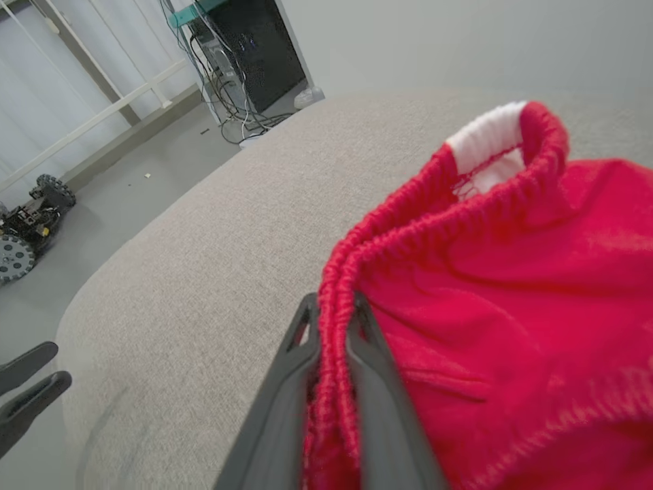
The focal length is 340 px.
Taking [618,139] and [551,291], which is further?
[618,139]

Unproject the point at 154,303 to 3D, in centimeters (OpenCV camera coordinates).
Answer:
(-14.1, 4.8, 27.5)

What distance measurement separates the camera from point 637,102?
23.5cm

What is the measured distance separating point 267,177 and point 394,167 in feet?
0.466

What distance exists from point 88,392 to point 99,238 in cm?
112.9

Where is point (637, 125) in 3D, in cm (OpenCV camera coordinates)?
(20.7, -8.0, 21.4)

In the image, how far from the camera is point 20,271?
1.212 metres

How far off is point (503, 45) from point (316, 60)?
436 millimetres

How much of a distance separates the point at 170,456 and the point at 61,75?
1914mm

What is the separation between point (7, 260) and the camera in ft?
3.851

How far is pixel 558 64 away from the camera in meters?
0.451

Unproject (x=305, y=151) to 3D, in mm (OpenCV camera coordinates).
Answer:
(-22, -101, 362)

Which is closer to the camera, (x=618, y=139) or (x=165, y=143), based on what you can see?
(x=618, y=139)

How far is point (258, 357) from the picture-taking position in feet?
0.618

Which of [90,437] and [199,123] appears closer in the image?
[90,437]

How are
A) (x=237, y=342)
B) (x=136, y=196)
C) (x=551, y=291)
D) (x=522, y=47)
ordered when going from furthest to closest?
(x=136, y=196), (x=522, y=47), (x=237, y=342), (x=551, y=291)

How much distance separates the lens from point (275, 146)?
1.351ft

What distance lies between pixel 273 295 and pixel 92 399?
0.155 m

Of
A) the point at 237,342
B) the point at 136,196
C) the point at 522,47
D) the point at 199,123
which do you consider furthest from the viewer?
the point at 199,123

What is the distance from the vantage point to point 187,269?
0.942 feet

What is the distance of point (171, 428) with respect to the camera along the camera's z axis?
0.609 ft

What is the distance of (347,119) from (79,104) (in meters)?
1.725

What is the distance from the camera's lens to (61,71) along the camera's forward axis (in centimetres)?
145.9
